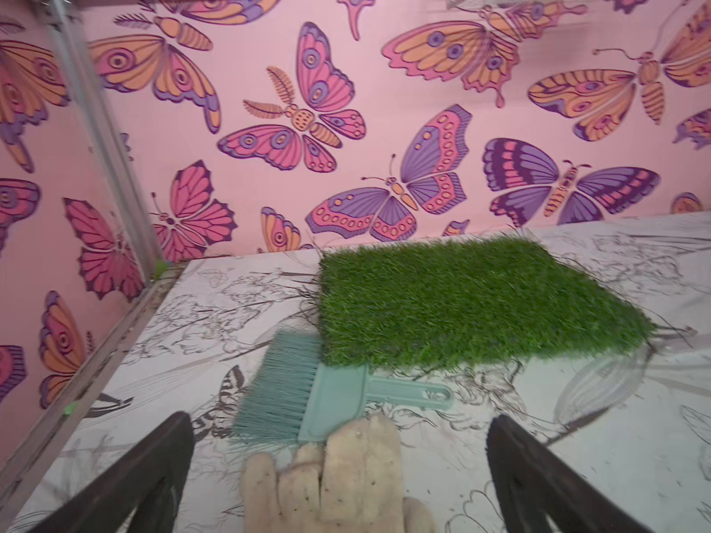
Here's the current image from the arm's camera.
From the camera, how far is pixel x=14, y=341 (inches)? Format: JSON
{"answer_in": 11.8}

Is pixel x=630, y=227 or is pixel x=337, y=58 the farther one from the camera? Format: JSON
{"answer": "pixel x=630, y=227"}

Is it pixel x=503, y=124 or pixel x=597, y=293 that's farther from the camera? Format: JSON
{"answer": "pixel x=503, y=124"}

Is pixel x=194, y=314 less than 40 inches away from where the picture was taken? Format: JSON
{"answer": true}

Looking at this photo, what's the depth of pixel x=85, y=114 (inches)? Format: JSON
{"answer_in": 16.3}

